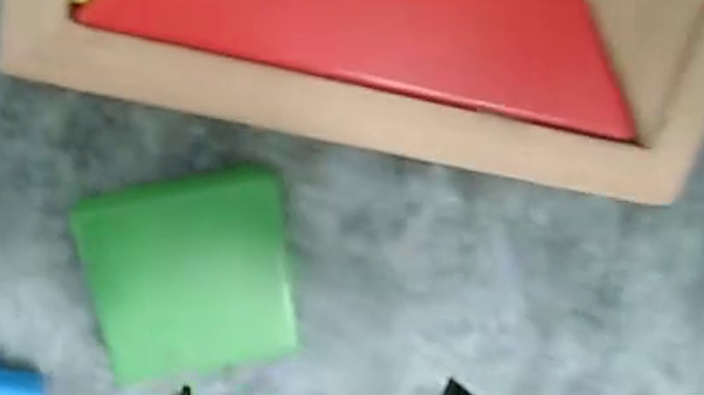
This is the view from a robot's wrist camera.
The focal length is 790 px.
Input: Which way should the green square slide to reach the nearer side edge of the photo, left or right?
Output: Left.
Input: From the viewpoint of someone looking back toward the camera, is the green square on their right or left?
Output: Right.
